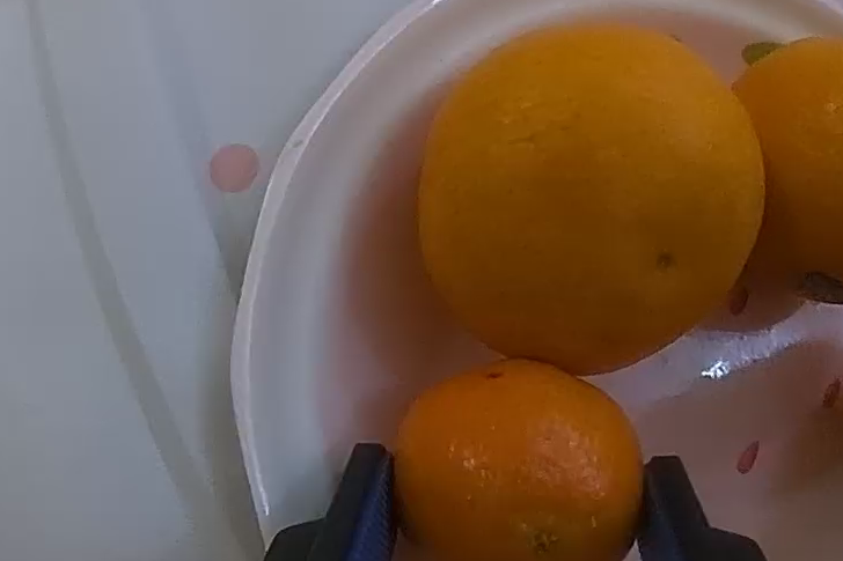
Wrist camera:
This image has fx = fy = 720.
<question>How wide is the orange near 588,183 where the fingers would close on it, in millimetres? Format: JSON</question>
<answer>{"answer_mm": 59}</answer>
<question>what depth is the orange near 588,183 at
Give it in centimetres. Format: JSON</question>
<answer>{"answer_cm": 10.8}</answer>
